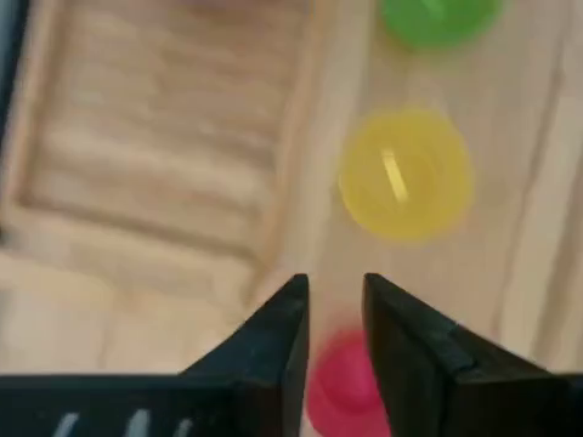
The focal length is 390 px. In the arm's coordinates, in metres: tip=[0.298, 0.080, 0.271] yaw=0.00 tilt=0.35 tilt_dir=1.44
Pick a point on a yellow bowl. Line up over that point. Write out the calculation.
Yellow bowl: pixel (405, 174)
Spot straight below the gripper: (304, 241)
Error right in the picture ≈ 0.099 m
Error up in the picture ≈ 0.067 m
Picture right, in the arm's axes = (cos(yaw), sin(yaw)) = (cos(0.00), sin(0.00)) = (1.000, 0.000)
Picture up, in the arm's axes = (-sin(yaw), cos(yaw)) = (0.000, 1.000)
Move = error right × picture right + error up × picture up = 0.099 × (1.000, 0.000) + 0.067 × (0.000, 1.000) = (0.099, 0.067) m
Target = tip + move = (0.298, 0.080) + (0.099, 0.067) = (0.397, 0.147) m
Length of the move = √(0.099² + 0.067²) = 0.120 m
Lined up before moving (within 0.02 m)? 0.120 ≥ 0.02, so no
